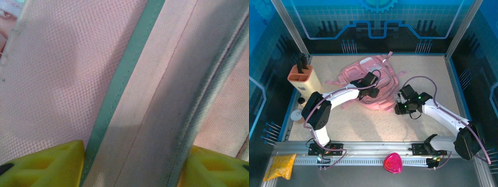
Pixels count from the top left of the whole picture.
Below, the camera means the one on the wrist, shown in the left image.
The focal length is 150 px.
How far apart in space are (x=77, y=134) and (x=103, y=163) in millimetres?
24

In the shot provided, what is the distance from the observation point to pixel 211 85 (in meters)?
0.070

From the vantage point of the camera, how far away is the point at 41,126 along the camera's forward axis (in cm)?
9.5

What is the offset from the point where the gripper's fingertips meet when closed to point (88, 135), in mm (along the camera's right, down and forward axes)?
(-24, -8, 1)

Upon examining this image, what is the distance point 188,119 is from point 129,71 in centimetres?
4.1

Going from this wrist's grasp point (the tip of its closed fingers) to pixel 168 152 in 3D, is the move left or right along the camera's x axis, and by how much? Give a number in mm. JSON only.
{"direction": "right", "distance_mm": 23}

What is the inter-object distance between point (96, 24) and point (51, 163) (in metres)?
0.080

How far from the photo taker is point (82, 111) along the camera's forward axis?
0.095 m

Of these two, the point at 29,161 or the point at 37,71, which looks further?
the point at 37,71

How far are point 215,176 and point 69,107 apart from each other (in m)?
0.082

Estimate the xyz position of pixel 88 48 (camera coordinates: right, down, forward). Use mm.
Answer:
(-22, -27, 93)

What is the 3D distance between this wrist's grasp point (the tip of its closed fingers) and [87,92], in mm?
42

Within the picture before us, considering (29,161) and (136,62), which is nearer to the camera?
(29,161)

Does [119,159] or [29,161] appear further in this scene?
[119,159]

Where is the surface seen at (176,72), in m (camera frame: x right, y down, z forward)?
(0.031, -0.013, 0.091)

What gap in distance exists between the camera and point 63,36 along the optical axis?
3.60 inches

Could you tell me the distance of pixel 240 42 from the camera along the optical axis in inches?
2.72

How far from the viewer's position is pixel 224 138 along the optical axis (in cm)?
10.5

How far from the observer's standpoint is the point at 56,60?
0.304 ft

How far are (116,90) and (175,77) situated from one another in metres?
0.037

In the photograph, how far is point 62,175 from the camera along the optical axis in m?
0.065

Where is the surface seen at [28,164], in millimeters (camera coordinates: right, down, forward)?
(-42, 31, 65)

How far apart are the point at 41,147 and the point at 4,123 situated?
0.090 feet

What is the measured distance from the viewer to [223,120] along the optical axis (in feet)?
0.338
